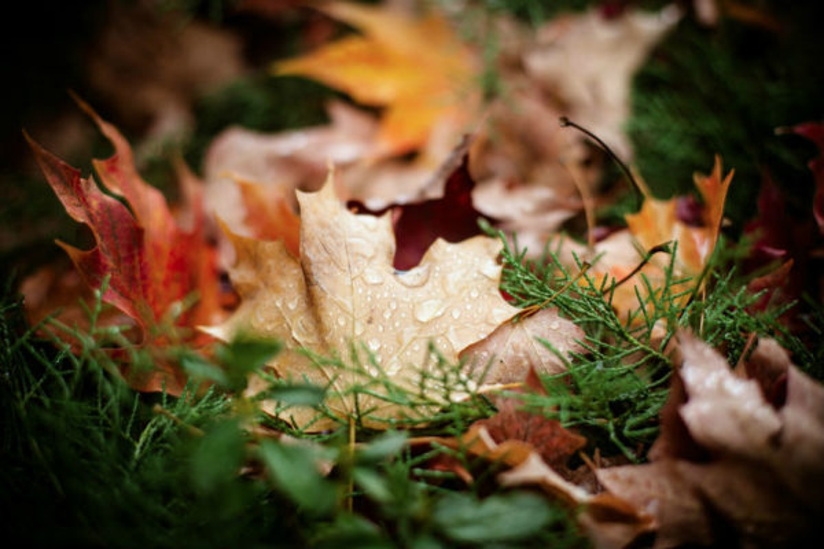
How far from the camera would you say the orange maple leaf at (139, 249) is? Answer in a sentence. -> In camera coordinates, the orange maple leaf at (139, 249) has a depth of 19.5 centimeters.
